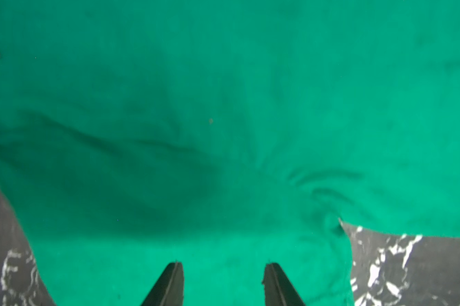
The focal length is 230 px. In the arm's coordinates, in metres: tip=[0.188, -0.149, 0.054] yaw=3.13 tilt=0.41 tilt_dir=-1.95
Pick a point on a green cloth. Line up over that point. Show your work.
Green cloth: at (197, 100)
Where the gripper would land: (214, 226)
Gap right in the image ≈ -0.010 m
Gap up in the image ≈ 0.071 m
Image right, in the arm's axes = (cos(yaw), sin(yaw)) = (cos(3.13), sin(3.13)) = (-1.000, 0.012)
Image up, in the arm's axes = (-sin(yaw), cos(yaw)) = (-0.012, -1.000)
Move = gap right × image right + gap up × image up = -0.010 × (-1.000, 0.012) + 0.071 × (-0.012, -1.000) = (0.009, -0.071) m
Goal = tip + move = (0.188, -0.149) + (0.009, -0.071) = (0.197, -0.220) m
Distance to move = √(0.009² + (-0.071)²) = 0.072 m
Lined up before the move (within 0.02 m)? 0.072 ≥ 0.02, so no
